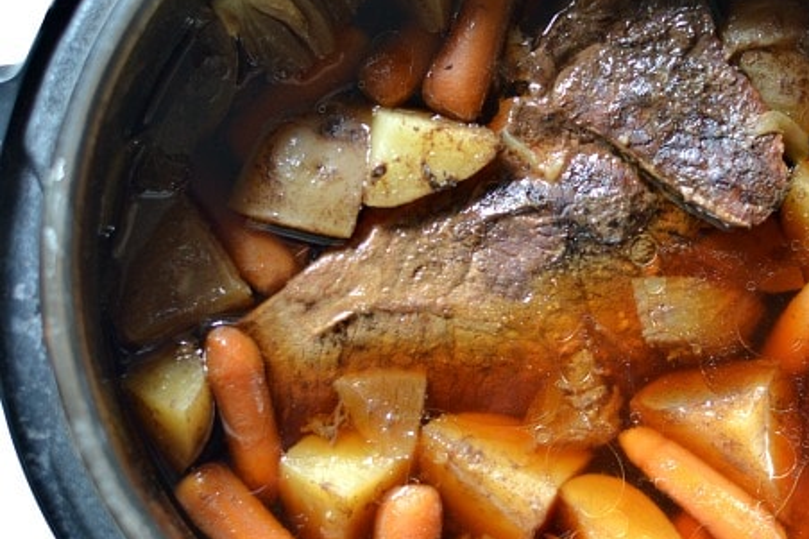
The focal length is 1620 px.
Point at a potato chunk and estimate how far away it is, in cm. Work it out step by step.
Location: (494, 473)
Edges: (419, 443), (555, 498)
Size in the image = sqrt((555 - 419)**2 + (498 - 443)**2) = 147 px
Physical size ~ 3.9 cm
Distance from the camera = focal length * physical size / size in the image = 1620 * 3.9 / 147 = 43.0 cm
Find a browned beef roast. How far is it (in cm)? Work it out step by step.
Location: (543, 222)
Edges: (290, 437), (720, 61)
Size in the image = sqrt((720 - 290)**2 + (437 - 61)**2) = 571 px
Physical size ~ 15.0 cm
Distance from the camera = focal length * physical size / size in the image = 1620 * 15.0 / 571 = 42.6 cm
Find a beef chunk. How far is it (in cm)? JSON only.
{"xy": [661, 88], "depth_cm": 42.8}
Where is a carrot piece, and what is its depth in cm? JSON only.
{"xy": [476, 33], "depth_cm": 43.1}
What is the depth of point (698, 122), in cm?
42.6
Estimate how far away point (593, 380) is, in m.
0.434
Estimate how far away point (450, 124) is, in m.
0.426
